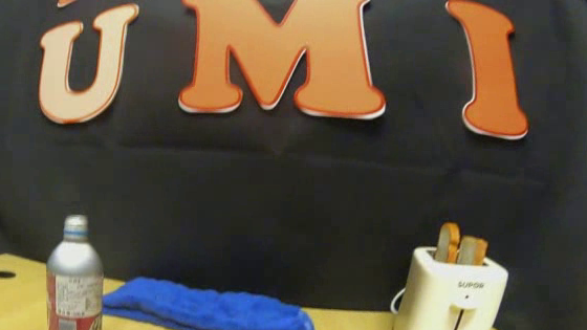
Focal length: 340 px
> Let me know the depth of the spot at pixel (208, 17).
63.2 cm
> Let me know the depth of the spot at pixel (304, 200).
59.8 cm
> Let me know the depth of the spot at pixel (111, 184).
61.3 cm
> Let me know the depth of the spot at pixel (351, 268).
59.6 cm
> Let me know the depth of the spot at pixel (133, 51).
63.9 cm
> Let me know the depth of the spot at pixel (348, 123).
58.7 cm
